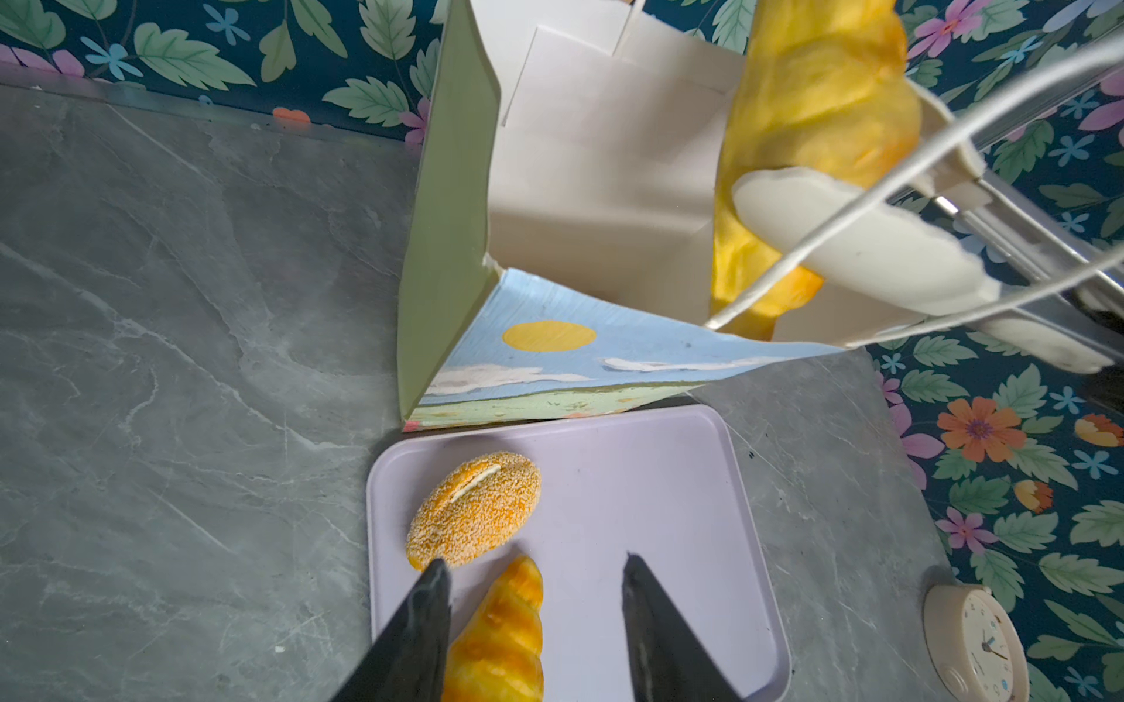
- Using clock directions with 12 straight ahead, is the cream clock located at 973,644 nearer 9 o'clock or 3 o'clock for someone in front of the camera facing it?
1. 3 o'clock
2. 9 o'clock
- 2
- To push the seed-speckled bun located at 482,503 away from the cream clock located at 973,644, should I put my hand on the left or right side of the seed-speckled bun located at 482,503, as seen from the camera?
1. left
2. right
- 2
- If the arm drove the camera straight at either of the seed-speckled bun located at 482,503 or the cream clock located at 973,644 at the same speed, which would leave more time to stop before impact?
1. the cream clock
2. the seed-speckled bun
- 1
